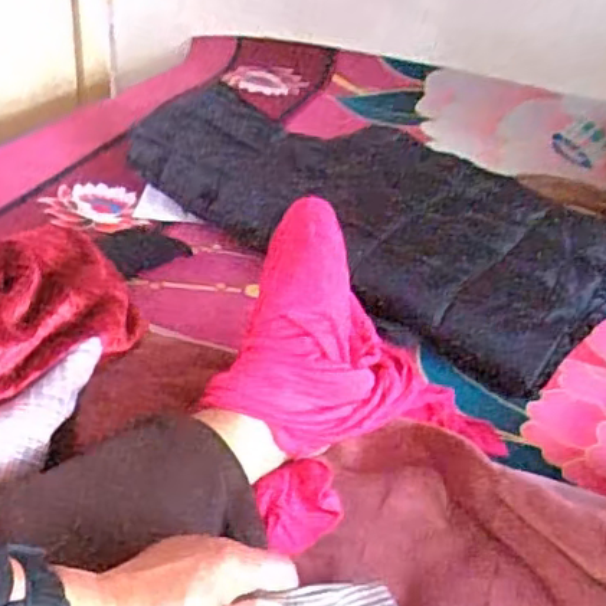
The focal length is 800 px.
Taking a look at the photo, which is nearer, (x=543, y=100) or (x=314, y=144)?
(x=314, y=144)

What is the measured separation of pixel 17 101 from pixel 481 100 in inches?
37.24

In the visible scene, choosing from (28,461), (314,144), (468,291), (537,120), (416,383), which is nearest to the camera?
(28,461)

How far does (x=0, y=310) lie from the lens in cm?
59.6

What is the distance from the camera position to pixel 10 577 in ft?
1.231

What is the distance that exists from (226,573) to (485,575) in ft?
0.732

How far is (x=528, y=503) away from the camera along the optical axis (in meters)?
0.602

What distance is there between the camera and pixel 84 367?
0.631m

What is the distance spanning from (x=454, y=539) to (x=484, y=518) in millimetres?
28

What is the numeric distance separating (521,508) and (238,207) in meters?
0.551

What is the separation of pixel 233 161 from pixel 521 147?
503 mm

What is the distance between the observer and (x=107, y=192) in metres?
1.080

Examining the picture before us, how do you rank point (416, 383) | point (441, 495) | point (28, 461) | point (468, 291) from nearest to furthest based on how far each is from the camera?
point (28, 461) → point (441, 495) → point (416, 383) → point (468, 291)

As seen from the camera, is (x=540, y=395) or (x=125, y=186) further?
(x=125, y=186)

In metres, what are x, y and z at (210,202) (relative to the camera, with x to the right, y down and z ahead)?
(-0.118, -0.129, 1.026)

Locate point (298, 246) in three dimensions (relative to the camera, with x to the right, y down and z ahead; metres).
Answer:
(-0.004, -0.049, 0.704)

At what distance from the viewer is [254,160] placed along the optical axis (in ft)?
3.370

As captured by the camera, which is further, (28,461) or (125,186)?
(125,186)

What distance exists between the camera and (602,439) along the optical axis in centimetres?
77.3

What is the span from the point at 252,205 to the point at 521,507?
0.540 m

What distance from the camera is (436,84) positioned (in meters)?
1.340

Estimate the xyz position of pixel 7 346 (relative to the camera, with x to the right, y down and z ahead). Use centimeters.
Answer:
(-21.2, 3.1, 57.8)

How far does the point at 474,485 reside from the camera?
632mm
